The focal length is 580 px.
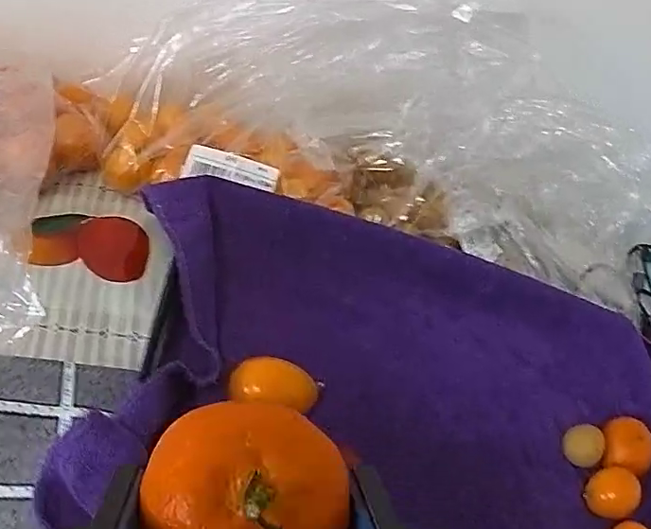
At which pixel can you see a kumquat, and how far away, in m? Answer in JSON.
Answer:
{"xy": [269, 382], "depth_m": 0.252}

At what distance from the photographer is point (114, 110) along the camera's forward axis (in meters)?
0.344

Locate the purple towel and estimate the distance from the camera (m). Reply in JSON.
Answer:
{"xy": [396, 318], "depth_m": 0.349}

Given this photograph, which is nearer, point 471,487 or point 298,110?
point 471,487

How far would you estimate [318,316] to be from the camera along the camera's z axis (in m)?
0.327

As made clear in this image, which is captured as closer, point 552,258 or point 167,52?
point 167,52

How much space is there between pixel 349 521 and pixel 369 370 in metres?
0.213

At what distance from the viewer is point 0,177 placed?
0.257 meters

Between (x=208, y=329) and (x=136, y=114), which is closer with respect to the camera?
(x=208, y=329)

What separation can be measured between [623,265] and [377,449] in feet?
1.275

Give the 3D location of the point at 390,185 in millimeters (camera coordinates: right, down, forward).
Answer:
(45, -55, 400)

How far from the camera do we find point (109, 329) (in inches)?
10.98

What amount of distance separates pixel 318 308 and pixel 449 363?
0.280ft

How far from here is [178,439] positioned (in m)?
0.099

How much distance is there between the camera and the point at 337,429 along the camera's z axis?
0.277m

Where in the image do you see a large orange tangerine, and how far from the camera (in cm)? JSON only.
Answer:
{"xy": [245, 505], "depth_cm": 9.0}

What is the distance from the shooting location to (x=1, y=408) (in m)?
0.218

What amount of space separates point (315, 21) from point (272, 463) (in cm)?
32.2

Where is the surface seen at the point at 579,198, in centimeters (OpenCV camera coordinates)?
(21.4, -5.9, 45.6)

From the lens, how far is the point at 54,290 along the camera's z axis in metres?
0.282
